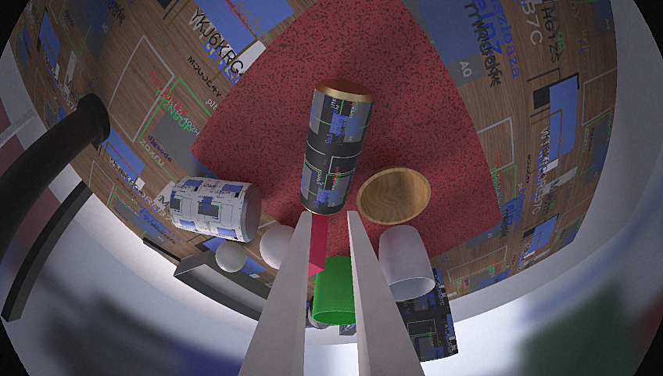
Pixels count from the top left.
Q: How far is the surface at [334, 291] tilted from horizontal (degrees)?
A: 89
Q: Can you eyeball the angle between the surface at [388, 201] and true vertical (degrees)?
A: 34
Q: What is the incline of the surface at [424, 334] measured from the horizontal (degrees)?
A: 90
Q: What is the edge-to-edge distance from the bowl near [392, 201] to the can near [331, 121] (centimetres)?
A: 1.1
